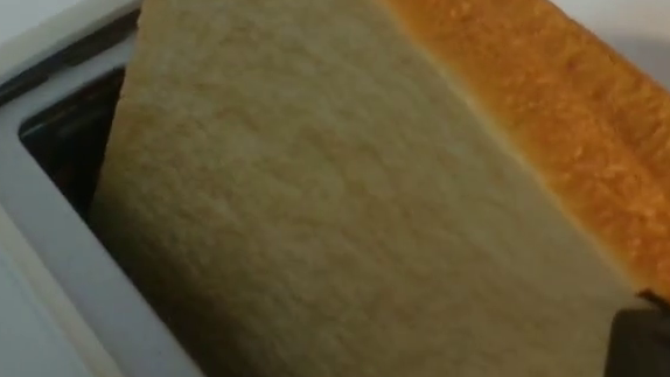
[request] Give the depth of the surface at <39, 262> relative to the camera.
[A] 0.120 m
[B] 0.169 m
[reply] B
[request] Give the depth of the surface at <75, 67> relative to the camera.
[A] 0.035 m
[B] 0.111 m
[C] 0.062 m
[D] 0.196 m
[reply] D
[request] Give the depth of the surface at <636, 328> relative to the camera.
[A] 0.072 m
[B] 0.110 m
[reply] B
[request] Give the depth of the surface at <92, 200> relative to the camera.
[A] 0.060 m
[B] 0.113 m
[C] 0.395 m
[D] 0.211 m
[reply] D
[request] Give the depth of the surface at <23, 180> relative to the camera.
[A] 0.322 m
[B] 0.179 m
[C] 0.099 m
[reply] B
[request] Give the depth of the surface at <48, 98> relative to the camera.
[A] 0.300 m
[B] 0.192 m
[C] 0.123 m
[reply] B
